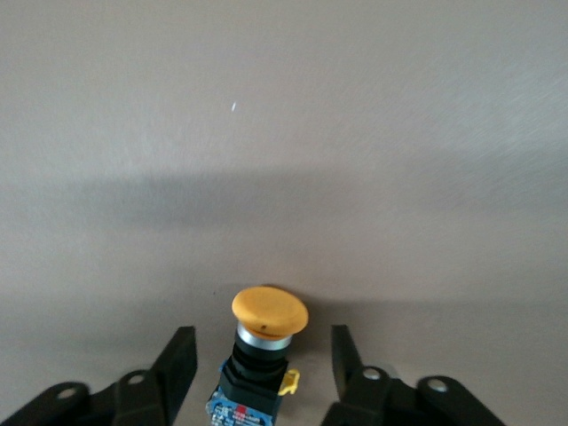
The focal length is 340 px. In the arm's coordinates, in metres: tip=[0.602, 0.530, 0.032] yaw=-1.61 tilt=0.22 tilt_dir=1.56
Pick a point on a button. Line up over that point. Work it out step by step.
Button: at (269, 310)
Going straight down, the gripper lands at: (263, 339)
Gap right in the picture ≈ 0.001 m
Gap up in the picture ≈ 0.013 m
Picture right, in the arm's axes = (cos(yaw), sin(yaw)) = (cos(-1.61), sin(-1.61)) = (-0.039, -0.999)
Picture up, in the arm's axes = (-sin(yaw), cos(yaw)) = (0.999, -0.039)
Move = gap right × picture right + gap up × picture up = 0.001 × (-0.039, -0.999) + 0.013 × (0.999, -0.039) = (0.013, -0.002) m
Goal = tip + move = (0.602, 0.530) + (0.013, -0.002) = (0.615, 0.528) m
Distance to move = √(0.013² + (-0.002)²) = 0.013 m
Lined up to begin with (within 0.02 m)? 0.013 < 0.02, so yes
